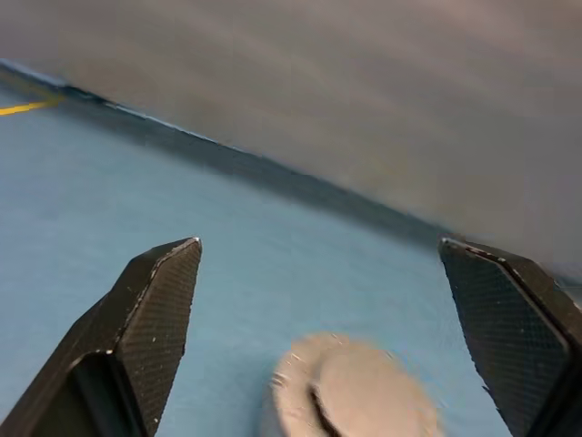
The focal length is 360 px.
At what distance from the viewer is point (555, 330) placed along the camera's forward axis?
0.06m

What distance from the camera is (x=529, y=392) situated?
0.07m

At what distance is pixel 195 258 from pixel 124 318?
40mm

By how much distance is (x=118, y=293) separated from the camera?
0.225 feet

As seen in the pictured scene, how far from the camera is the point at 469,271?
8.9 centimetres

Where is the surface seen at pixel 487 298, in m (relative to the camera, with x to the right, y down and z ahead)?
(0.044, 0.018, 0.080)

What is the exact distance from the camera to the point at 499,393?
77mm

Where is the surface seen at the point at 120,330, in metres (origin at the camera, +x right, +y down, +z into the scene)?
(-0.029, 0.019, 0.060)

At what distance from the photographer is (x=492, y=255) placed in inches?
3.14

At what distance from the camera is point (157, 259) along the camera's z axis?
0.255 feet

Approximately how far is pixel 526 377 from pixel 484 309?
17mm

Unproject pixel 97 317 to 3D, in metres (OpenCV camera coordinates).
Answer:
(-0.035, 0.017, 0.064)

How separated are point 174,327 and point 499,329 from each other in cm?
7.2

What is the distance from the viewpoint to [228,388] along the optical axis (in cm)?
27.5

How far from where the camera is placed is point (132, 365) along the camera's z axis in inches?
2.45
